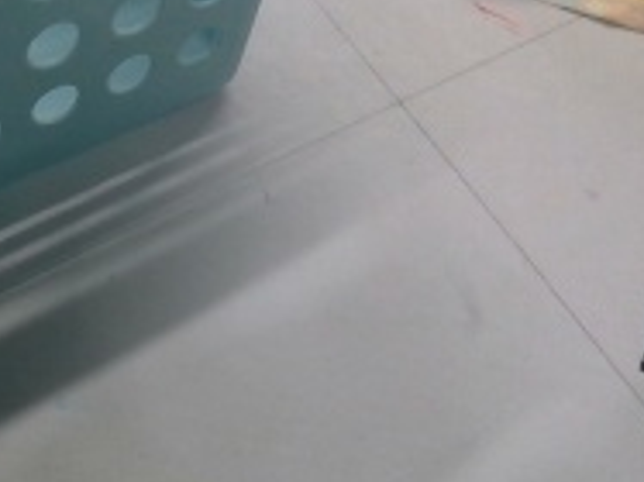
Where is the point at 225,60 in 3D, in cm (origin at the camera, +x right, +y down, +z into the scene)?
(-2.0, -3.7, 15.3)

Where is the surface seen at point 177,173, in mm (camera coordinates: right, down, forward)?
(-30, -14, 151)

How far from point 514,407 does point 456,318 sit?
0.066 feet

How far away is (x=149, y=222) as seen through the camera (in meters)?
0.14

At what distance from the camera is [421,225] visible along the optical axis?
0.16 meters

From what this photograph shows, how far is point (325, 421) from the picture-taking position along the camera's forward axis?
5.32 inches

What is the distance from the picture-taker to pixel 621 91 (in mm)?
195

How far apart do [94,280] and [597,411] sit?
10.0cm

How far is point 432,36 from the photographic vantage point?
18.8 centimetres

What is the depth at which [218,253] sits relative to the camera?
5.73 inches

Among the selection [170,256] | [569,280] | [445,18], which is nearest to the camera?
[170,256]

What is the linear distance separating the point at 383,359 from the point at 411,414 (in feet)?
0.04

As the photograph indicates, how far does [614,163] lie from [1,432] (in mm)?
146

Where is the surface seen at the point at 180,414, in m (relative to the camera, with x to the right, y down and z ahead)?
(-0.025, 0.031, 0.129)

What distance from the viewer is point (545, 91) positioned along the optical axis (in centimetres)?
18.9

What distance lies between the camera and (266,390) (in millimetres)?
135

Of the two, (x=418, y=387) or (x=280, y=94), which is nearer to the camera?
(x=418, y=387)

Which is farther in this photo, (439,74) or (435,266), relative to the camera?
(439,74)

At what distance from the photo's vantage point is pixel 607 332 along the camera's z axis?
0.16 m

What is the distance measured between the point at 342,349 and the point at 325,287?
13mm

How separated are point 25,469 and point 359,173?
9.0 cm

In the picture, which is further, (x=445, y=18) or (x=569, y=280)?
(x=445, y=18)

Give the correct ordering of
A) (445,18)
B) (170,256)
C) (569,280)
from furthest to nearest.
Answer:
(445,18) > (569,280) > (170,256)
